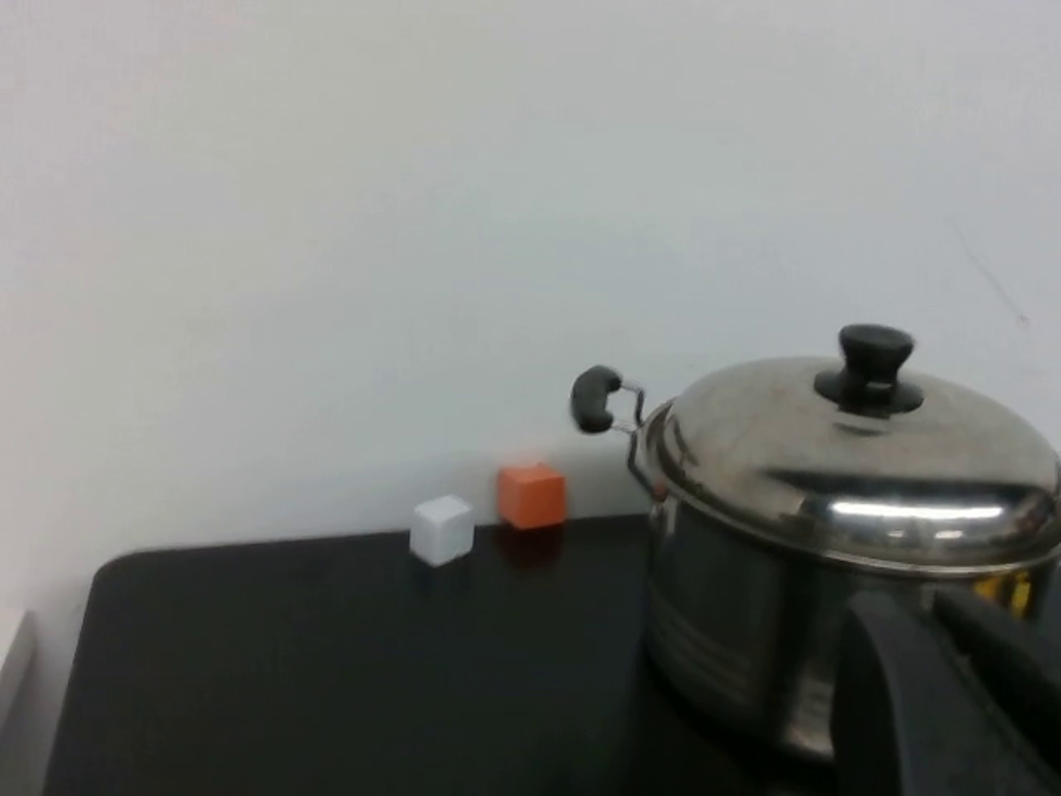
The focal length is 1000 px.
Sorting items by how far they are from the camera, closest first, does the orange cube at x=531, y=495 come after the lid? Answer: yes
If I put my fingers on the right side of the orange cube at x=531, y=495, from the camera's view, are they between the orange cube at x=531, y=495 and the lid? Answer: yes
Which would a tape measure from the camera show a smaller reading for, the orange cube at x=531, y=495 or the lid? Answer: the lid
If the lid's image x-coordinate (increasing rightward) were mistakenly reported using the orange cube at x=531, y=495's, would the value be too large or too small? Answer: too small
